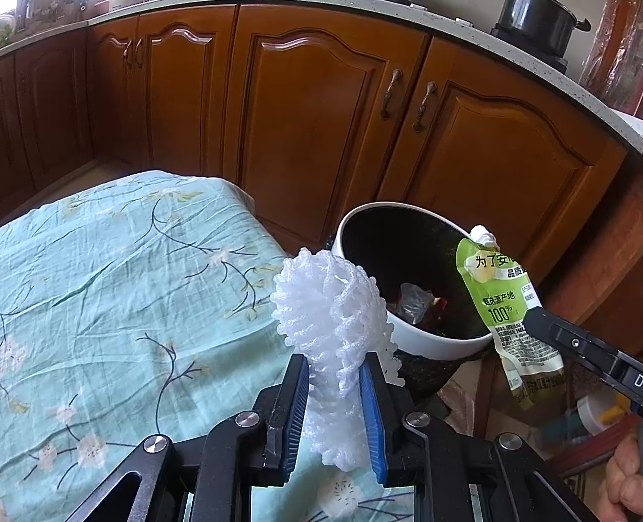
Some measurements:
1. How far back from the lens is the surface at (463, 252)?
19 cm
2. Could you estimate how far the surface at (477, 268) is from the camera?
18 cm
3. What distance is the surface at (389, 225) from the camera at?
38 cm
4. closest to cam between the surface at (269, 407) and the surface at (290, 146)?
the surface at (269, 407)
5. How much farther away does the surface at (528, 269) sit than the surface at (243, 407)?
41 cm
6. Length of the straight line joining the surface at (269, 407) and the surface at (243, 407)?
12 cm
